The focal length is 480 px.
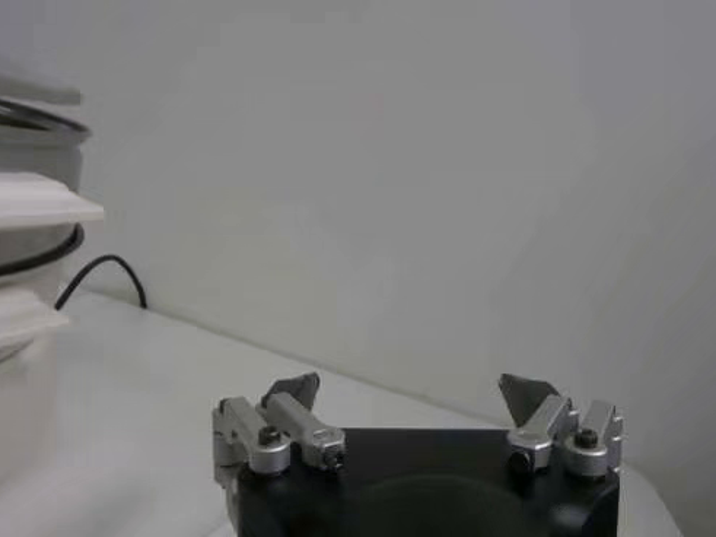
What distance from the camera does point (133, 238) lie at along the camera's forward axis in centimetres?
61.0

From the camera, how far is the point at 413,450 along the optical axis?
0.154 meters

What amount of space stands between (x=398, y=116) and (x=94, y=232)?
0.413 meters

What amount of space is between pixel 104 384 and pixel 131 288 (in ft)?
0.688

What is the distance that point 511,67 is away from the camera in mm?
462

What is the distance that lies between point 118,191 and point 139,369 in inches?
9.55

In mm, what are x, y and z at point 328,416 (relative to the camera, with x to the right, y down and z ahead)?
(-28, 145, 471)

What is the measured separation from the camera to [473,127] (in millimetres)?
481

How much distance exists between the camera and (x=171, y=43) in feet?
1.815

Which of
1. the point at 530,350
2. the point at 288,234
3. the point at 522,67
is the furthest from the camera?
the point at 288,234

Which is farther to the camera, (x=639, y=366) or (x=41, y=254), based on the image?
(x=639, y=366)

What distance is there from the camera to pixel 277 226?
55.7 cm

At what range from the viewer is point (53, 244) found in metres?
0.295

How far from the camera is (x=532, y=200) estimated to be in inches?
18.77

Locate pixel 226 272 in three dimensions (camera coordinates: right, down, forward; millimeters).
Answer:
(-156, 4, 584)

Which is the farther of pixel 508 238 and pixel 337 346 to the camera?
pixel 337 346

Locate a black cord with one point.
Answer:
[110, 257]

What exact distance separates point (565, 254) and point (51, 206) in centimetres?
43.3
